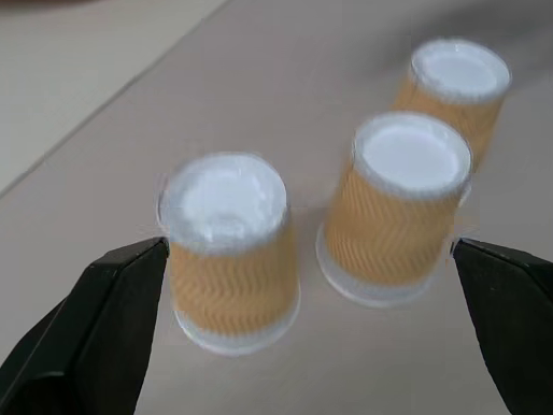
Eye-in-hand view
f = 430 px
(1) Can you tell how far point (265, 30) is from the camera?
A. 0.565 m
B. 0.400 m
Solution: B
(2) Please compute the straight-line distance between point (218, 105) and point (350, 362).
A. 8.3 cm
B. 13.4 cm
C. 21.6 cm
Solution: C
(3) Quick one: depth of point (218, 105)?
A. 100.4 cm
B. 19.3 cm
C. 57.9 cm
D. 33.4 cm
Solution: D
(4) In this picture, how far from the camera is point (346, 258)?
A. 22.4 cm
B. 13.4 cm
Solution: A
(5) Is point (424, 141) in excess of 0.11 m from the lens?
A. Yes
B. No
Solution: A
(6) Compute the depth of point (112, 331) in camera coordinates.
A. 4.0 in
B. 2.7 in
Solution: B
